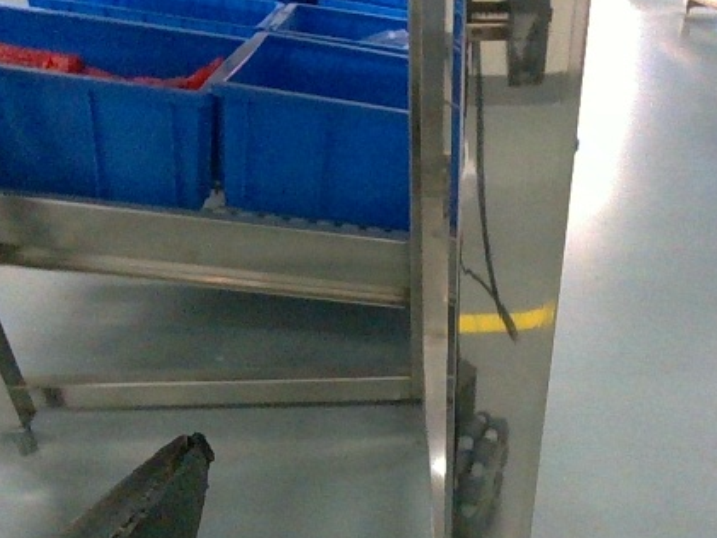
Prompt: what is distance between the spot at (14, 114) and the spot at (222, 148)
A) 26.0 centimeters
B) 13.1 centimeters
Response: A)

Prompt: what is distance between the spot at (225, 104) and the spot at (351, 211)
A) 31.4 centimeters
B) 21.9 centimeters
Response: B)

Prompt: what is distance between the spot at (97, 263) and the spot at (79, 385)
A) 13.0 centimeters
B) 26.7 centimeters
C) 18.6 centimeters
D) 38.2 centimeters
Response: C)

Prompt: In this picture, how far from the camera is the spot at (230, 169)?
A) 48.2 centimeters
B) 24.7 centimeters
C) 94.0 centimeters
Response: C)

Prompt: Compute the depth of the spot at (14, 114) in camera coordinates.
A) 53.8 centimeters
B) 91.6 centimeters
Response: B)

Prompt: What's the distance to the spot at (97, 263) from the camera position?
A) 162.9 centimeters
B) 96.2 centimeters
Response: B)

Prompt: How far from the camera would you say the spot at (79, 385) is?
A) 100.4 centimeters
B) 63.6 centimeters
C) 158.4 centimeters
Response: A)

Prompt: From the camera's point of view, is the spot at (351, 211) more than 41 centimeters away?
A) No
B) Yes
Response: B)

